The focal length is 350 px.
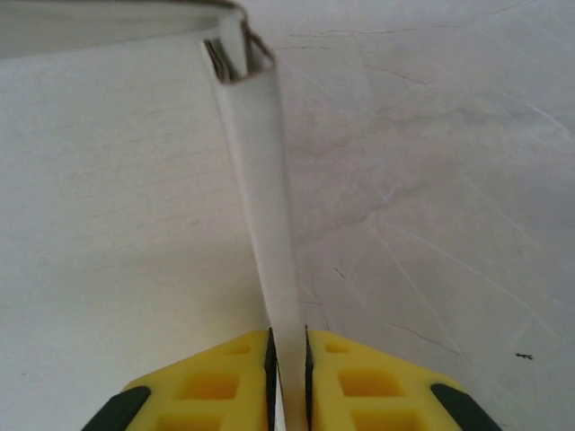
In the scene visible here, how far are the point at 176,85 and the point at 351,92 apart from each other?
0.241ft

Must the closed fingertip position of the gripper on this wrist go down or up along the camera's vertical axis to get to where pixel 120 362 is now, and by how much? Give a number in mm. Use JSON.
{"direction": "down", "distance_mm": 21}

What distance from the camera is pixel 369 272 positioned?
0.428 feet

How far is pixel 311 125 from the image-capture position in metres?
0.150

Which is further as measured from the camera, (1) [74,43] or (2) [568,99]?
(1) [74,43]

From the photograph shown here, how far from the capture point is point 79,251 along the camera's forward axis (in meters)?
0.140

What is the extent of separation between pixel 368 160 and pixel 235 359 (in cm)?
9.5

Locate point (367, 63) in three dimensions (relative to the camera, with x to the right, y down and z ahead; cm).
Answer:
(3.6, -6.5, 14.8)

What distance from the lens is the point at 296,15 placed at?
0.164 m

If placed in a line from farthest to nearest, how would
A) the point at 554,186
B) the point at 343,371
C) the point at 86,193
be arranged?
the point at 86,193 → the point at 554,186 → the point at 343,371

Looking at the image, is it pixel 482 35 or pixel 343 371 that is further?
pixel 482 35

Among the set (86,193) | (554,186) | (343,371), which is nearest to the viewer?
(343,371)

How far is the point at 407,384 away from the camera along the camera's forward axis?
0.062 metres

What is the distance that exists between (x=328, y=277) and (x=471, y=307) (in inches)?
1.95

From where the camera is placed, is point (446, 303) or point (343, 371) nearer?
point (343, 371)

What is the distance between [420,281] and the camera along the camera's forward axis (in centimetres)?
12.5

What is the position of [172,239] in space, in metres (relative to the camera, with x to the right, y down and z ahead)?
(-0.044, 0.009, 0.139)

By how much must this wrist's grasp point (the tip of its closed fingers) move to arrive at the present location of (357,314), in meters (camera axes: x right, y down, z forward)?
(0.026, 0.001, 0.036)

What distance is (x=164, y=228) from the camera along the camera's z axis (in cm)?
14.0

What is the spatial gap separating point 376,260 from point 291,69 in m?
0.093

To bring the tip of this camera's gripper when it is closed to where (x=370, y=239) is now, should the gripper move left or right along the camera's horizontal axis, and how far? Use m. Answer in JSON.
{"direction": "right", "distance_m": 0.031}

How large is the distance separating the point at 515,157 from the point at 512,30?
51mm

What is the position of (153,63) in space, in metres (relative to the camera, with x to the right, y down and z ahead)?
(-0.055, -0.065, 0.148)

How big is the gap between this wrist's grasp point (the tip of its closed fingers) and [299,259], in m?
0.050

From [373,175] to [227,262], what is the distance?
6.6 centimetres

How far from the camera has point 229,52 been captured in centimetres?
15.0

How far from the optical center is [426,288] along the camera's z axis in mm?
124
